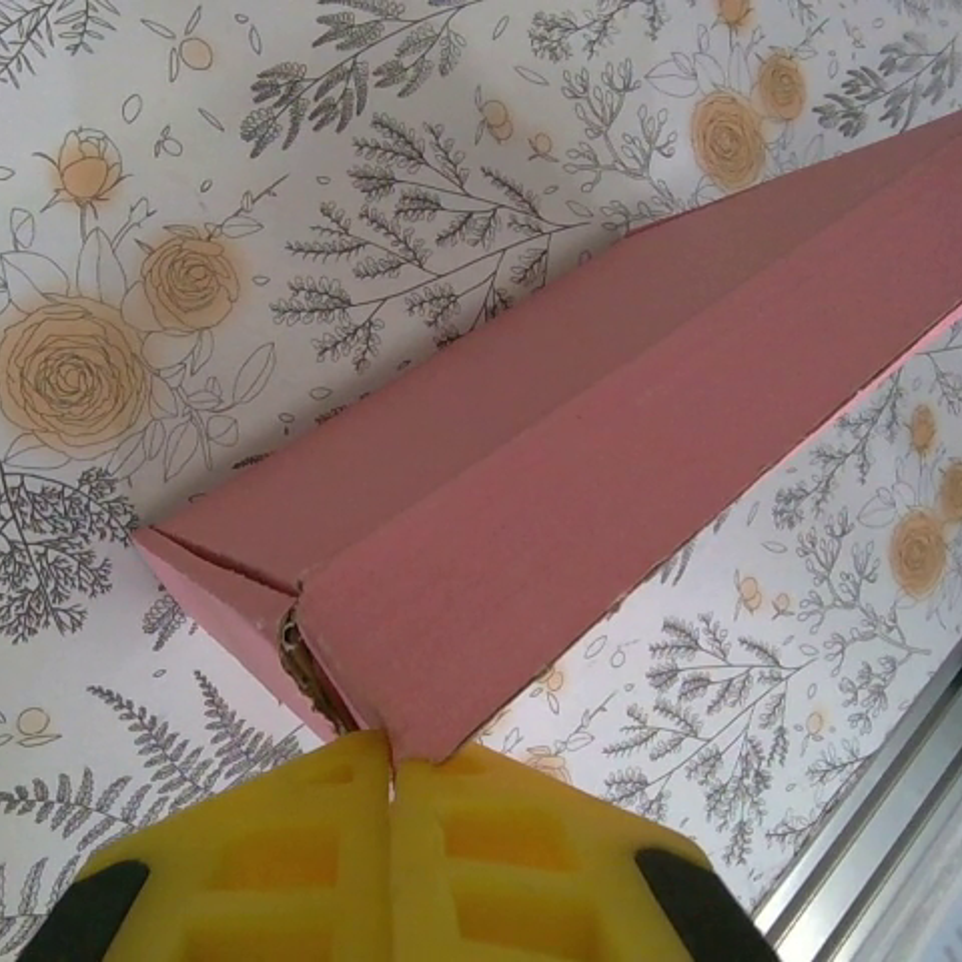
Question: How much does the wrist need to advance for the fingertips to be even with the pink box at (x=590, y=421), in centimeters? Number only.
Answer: 3.5

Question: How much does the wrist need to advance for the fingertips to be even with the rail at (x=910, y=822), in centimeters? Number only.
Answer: 17.7

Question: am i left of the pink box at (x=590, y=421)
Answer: yep

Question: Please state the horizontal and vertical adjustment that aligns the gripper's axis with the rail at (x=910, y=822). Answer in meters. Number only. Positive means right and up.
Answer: [+0.238, -0.217]

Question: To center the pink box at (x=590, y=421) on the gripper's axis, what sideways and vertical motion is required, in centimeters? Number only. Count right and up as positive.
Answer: [+2.9, +3.1]

